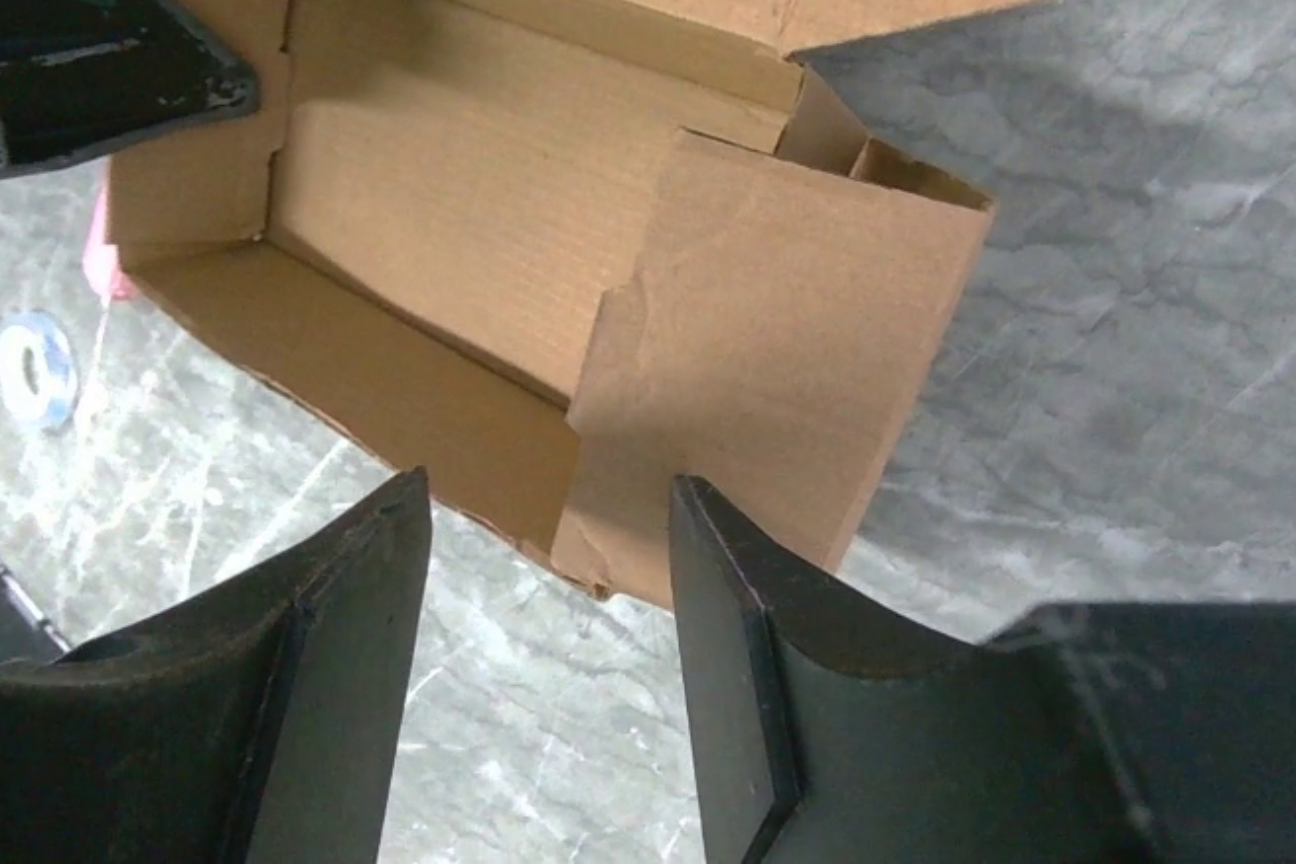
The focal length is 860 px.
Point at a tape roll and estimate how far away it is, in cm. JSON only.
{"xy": [30, 352], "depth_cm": 36.7}
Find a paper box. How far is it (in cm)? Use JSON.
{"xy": [553, 237], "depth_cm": 22.0}
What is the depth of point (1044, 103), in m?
0.16
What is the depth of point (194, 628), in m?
0.08
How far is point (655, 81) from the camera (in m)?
0.20
